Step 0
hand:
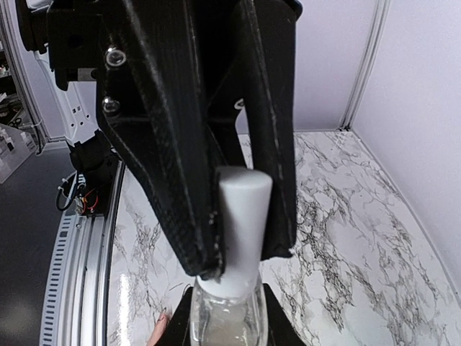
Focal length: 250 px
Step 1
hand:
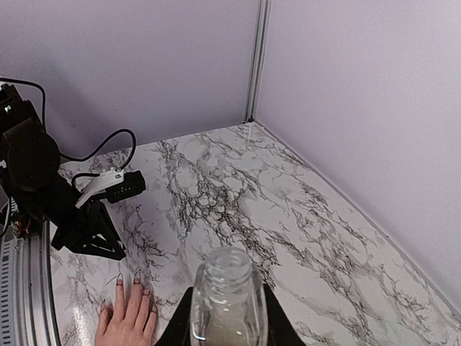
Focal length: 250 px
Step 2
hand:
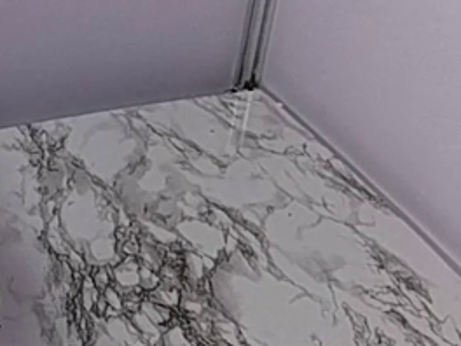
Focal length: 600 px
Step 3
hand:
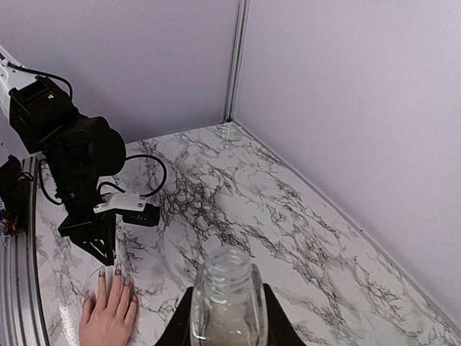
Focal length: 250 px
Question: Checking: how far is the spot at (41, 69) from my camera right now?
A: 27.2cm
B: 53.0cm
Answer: B: 53.0cm

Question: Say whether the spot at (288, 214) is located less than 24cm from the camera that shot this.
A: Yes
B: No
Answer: B: No

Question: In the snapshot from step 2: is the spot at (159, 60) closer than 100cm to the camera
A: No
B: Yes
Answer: B: Yes

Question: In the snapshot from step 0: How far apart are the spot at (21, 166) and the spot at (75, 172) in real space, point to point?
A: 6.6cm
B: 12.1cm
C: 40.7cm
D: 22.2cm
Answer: D: 22.2cm

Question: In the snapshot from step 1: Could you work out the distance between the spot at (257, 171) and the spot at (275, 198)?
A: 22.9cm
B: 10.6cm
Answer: B: 10.6cm

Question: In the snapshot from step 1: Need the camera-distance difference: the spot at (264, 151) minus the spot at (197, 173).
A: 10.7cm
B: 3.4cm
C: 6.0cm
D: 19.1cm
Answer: A: 10.7cm

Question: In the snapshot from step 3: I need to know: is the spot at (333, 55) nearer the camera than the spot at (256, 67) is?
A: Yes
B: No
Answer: A: Yes

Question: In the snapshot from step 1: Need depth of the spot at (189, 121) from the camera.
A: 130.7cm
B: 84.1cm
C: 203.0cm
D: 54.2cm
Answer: B: 84.1cm

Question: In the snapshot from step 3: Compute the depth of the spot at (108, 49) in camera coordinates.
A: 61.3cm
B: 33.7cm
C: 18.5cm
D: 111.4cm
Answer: A: 61.3cm

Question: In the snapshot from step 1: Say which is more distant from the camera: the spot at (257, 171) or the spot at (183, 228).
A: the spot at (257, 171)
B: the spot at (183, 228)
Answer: A: the spot at (257, 171)

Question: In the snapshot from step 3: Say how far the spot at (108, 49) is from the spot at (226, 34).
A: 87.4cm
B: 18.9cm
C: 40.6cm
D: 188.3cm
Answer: C: 40.6cm

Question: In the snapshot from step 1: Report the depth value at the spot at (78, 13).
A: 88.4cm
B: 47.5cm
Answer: B: 47.5cm

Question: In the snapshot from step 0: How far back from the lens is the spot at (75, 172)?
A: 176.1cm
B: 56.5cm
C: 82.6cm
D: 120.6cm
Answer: B: 56.5cm

